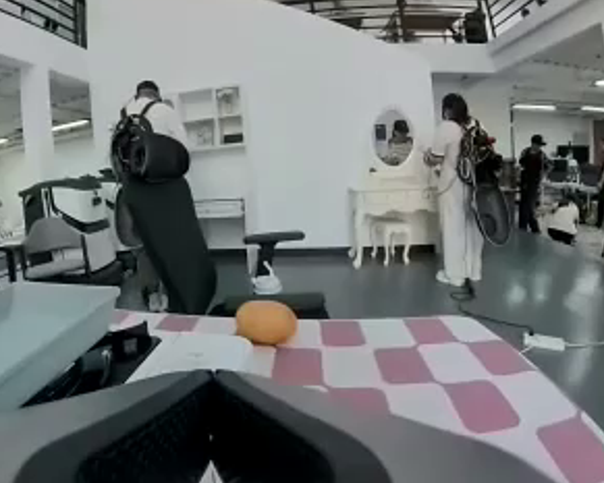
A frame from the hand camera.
spatial distance the surface at (x=104, y=96) to the surface at (x=314, y=355): 13.8 feet
point-to-point distance the surface at (x=353, y=210)–the surface at (x=252, y=332): 10.4 feet
the surface at (x=252, y=332) z distance from camera: 1.5 feet
d(the surface at (x=233, y=320), the surface at (x=360, y=218)): 8.9 feet
the surface at (x=104, y=96) observed depth: 10.5 feet
depth to the surface at (x=233, y=320): 1.8 feet
